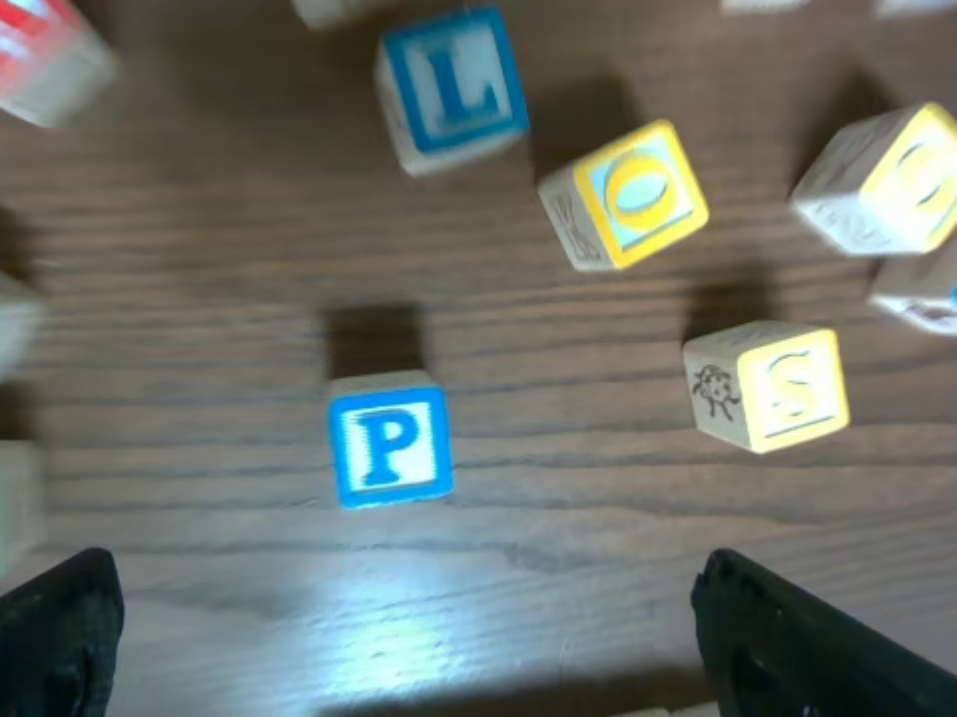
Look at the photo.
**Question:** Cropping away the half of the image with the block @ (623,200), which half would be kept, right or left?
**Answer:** Left

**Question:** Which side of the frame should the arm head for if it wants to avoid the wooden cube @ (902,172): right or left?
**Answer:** Left

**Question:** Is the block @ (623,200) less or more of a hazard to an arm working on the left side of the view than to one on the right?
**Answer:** Less

